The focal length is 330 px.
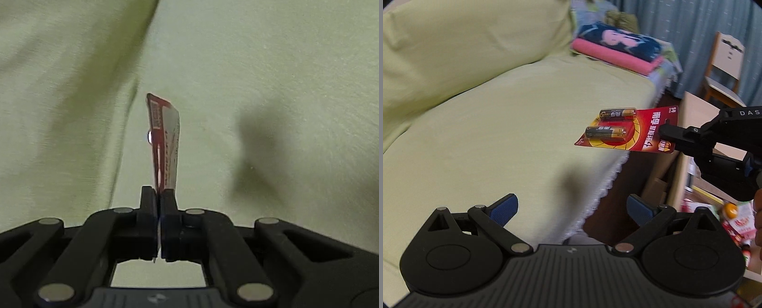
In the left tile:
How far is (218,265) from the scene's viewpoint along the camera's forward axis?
0.07m

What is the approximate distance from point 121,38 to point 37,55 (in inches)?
6.44

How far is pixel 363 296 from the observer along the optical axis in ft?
0.18

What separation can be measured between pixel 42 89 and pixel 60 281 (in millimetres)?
597

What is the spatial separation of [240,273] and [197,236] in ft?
0.10

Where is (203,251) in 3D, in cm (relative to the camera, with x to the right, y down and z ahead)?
(0.4, 2.8, 9.4)

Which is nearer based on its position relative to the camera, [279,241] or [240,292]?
[240,292]

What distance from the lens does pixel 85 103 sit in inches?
24.98

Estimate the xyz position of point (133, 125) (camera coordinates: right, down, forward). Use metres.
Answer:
(-0.108, -0.056, 0.662)

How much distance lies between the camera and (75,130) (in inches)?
25.45

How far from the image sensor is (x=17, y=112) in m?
0.58

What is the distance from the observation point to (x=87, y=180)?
27.45 inches

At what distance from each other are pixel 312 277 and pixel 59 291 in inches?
1.92

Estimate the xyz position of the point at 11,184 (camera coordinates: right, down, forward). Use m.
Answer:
(-0.364, 0.073, 0.638)

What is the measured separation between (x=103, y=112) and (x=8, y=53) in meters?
0.22

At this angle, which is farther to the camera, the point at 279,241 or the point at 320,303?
the point at 279,241

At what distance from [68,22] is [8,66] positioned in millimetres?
138

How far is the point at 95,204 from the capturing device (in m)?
0.72

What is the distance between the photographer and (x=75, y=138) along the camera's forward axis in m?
0.65

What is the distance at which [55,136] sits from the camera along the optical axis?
632mm

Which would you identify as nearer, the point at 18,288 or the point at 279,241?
the point at 18,288
